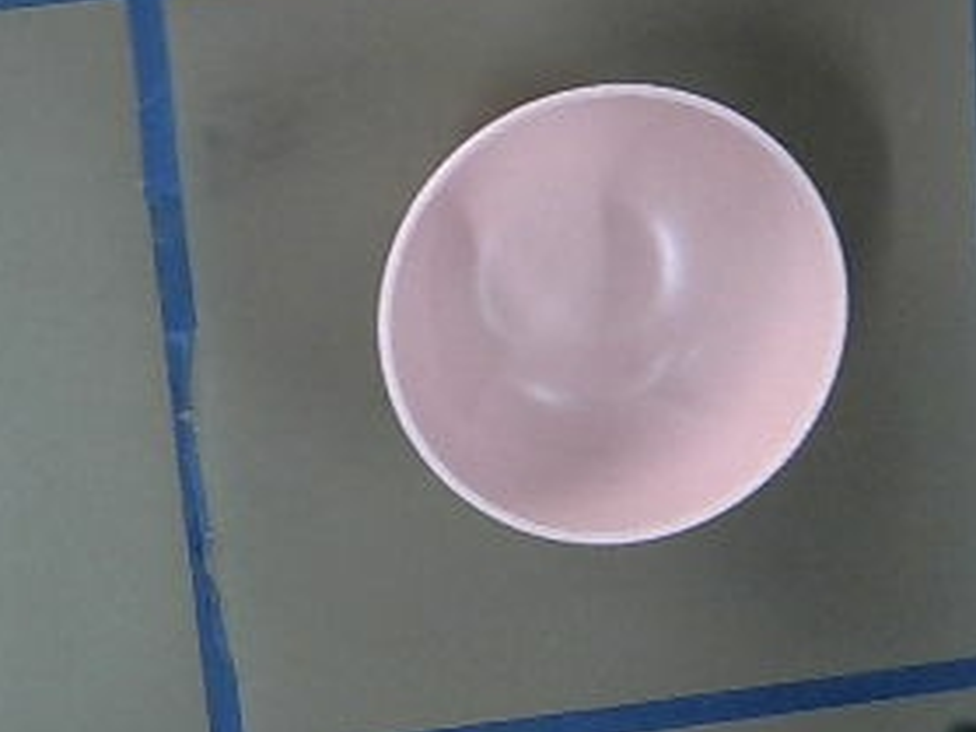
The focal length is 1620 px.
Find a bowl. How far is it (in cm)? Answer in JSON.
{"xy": [617, 271], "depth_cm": 45.7}
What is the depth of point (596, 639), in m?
0.481
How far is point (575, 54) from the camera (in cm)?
44.9
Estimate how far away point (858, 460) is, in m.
0.475
